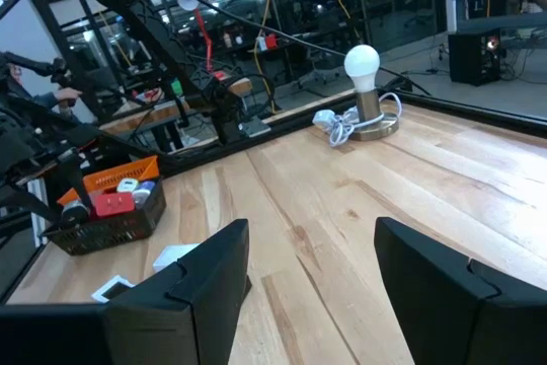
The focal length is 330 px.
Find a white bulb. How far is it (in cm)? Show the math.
Pixel: (363, 57)
Endpoints: (362, 45), (362, 91)
Apparent size = 91 - 45 = 46 px
Real size ≈ 8.0 cm
Depth = focal length × real size / apparent size = 330 × 8.0 / 46 = 57.4 cm
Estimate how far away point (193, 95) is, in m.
0.642
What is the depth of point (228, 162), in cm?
67.3
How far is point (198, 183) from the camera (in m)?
0.620
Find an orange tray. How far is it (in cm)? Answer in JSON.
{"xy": [142, 167], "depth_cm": 63.2}
